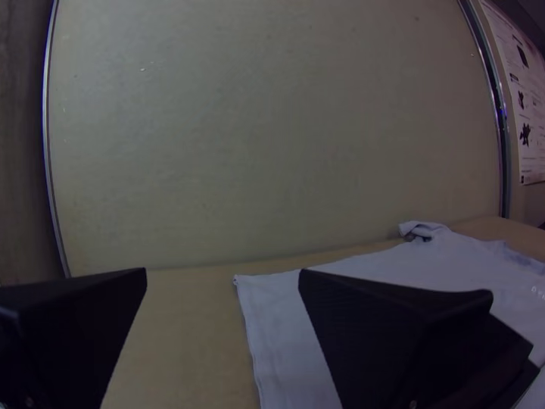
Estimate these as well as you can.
The z-distance from the camera to point <201, 398> is 196 mm.
The distance from the camera to point <194, 379> minus the distance to point <98, 296> comes out to 164 mm.
Relative to point <97, 25>, point <372, 40> is further back by 151 mm.
